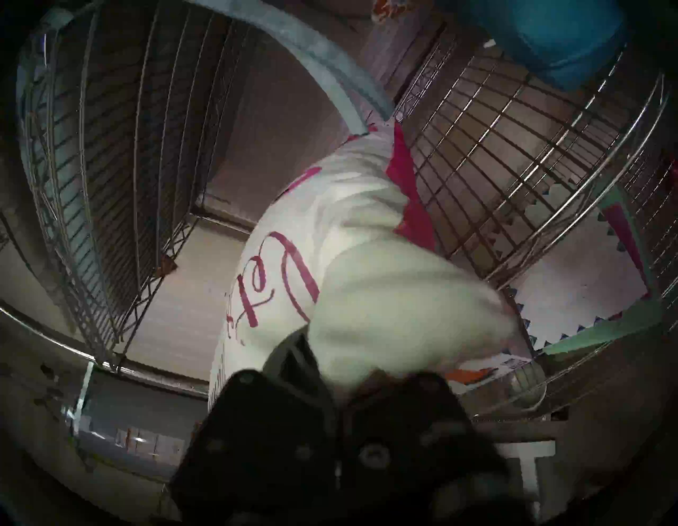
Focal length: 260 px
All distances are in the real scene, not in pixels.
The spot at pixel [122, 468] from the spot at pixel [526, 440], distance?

94.8 inches

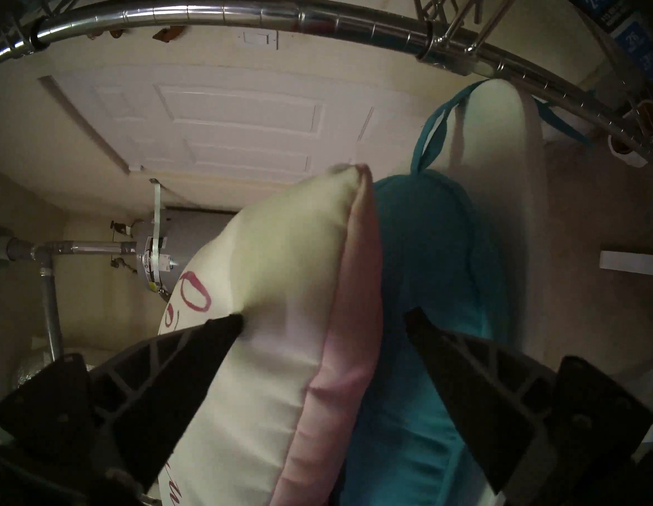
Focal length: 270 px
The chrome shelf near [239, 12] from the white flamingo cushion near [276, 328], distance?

8.0 inches

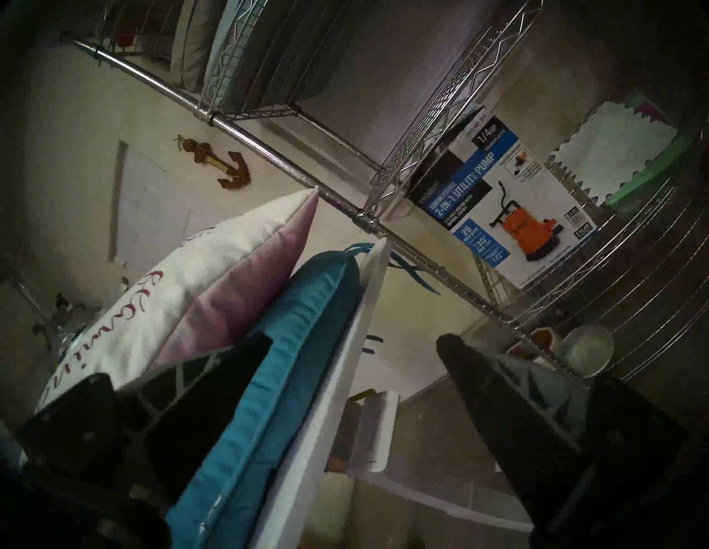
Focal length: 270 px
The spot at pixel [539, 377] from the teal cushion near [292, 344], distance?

8.4 inches

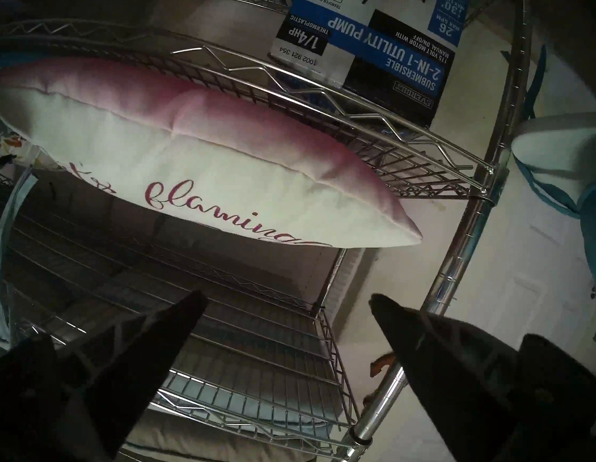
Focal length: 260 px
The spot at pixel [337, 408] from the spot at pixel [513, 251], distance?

33.7 inches

